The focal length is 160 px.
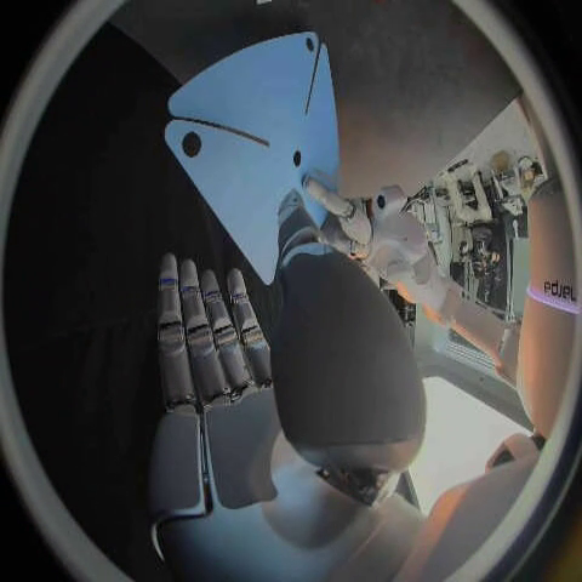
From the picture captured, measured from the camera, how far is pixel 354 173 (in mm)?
438

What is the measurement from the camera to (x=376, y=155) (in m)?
0.343

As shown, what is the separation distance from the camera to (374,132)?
270mm

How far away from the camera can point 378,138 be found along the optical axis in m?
0.284

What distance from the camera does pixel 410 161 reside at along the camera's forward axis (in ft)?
1.091

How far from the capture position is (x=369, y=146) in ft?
1.028

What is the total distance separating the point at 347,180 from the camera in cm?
47.3

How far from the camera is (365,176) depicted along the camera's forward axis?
445 mm

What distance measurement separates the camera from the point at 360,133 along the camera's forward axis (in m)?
0.280
